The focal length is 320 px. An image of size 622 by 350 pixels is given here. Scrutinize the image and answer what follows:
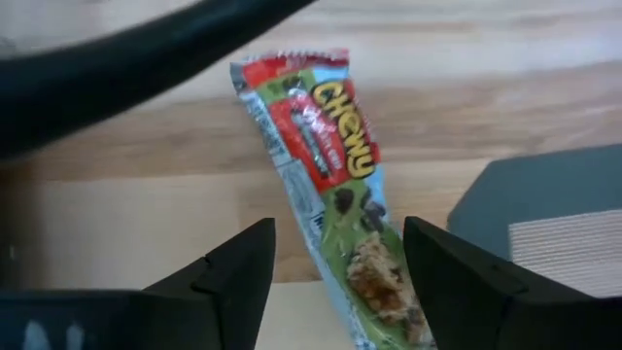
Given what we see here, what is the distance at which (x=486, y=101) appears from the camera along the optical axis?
0.444ft

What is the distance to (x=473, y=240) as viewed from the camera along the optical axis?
0.14 metres

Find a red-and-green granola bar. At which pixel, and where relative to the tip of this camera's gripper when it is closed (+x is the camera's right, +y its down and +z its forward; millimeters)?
(330, 185), offset (-4, -17, 2)

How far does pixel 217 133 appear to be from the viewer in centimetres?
14.1

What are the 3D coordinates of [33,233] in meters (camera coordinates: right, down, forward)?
(-0.128, 0.025, 0.142)

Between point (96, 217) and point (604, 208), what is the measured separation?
232 mm

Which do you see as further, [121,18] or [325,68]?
[121,18]

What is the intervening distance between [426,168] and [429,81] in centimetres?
3.8

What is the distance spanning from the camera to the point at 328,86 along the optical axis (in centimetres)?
10.9

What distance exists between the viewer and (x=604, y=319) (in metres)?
0.04

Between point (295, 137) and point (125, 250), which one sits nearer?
point (295, 137)

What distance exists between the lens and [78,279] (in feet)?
0.49

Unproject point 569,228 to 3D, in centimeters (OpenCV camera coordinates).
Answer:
(11.4, 2.3, 13.9)

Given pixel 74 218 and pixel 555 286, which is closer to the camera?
pixel 555 286

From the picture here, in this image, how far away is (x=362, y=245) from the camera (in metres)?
0.11

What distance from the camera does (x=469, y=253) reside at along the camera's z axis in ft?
0.25

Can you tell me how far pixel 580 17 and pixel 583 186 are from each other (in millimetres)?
72

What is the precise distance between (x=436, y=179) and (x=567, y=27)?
0.08 metres
